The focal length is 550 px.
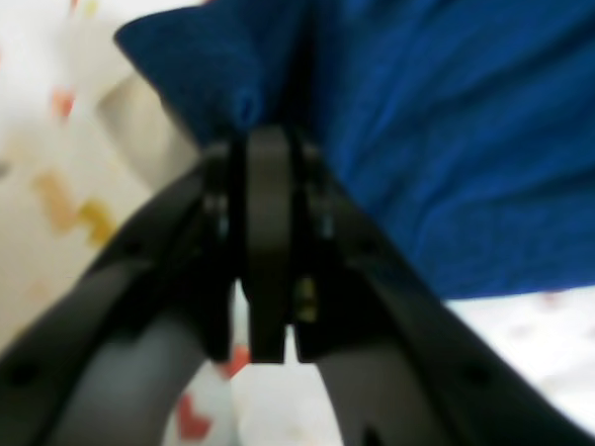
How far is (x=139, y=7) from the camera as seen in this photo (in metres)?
0.153

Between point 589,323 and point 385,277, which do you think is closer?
point 385,277

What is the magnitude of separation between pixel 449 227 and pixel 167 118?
0.086 m

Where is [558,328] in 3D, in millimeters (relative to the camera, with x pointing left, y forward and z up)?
(-76, 169, -31)

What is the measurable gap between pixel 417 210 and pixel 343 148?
28 millimetres

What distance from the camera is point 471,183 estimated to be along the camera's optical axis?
159mm

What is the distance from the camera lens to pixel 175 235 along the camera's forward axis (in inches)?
3.47

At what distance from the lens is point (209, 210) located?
0.312 ft

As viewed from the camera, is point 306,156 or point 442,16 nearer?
point 306,156

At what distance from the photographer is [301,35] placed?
14.8 cm

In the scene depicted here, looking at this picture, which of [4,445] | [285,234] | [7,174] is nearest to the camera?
[4,445]

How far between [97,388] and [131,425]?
0.048ft

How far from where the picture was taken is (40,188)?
14.8cm

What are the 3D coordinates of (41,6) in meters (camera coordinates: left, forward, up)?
(0.073, 0.148, 0.062)

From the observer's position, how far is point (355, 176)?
15.2 centimetres

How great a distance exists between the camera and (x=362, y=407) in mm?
84

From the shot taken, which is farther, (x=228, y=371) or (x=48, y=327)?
(x=228, y=371)

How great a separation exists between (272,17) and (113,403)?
11.1 cm

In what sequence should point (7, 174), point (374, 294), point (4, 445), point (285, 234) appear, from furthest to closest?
point (7, 174) > point (285, 234) > point (374, 294) > point (4, 445)

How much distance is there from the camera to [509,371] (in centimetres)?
6.7

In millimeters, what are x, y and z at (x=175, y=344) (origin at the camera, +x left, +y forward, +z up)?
(20, 88, -19)

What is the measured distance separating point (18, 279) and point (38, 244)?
11mm
